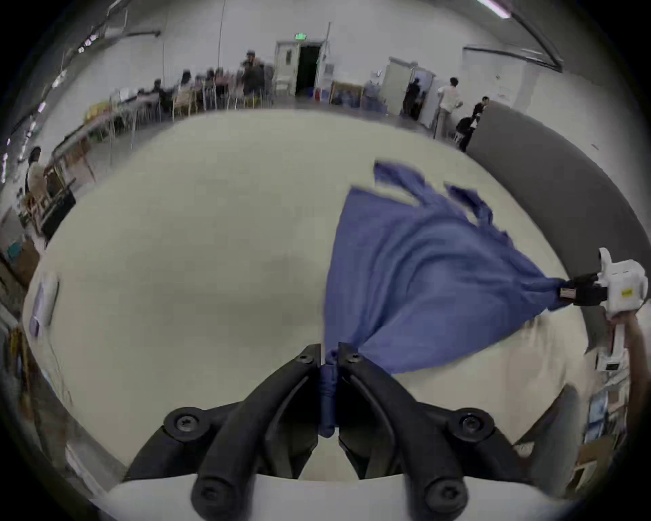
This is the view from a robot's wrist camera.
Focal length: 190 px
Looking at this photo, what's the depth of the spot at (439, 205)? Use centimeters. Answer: 38.3 cm
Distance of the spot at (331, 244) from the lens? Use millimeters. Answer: 272 mm
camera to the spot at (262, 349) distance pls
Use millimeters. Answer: 172 mm
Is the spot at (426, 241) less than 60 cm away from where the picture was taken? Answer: yep
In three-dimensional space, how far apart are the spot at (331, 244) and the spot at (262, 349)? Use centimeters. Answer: 16.6 cm
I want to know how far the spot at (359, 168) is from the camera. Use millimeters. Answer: 444 mm
